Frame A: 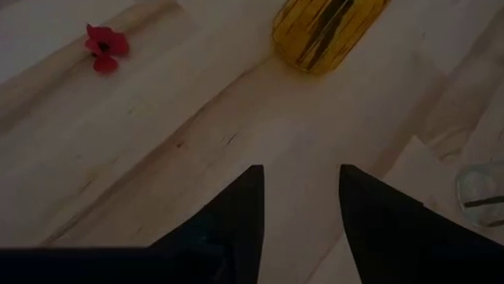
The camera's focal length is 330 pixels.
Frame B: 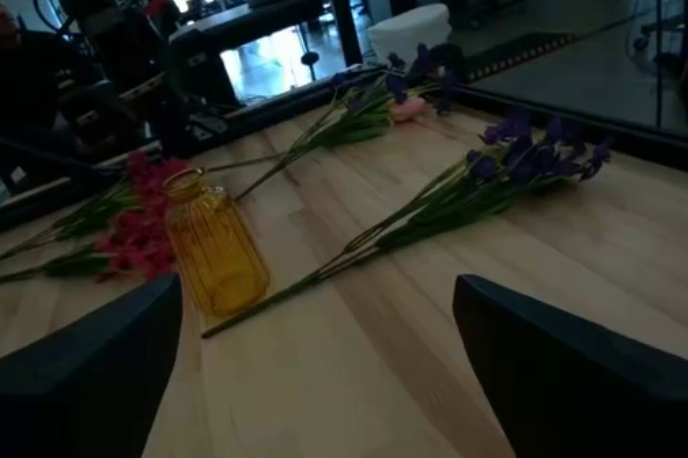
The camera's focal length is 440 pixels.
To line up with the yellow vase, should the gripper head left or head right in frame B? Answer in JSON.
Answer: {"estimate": "left"}
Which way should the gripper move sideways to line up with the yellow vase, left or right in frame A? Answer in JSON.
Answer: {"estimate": "right"}
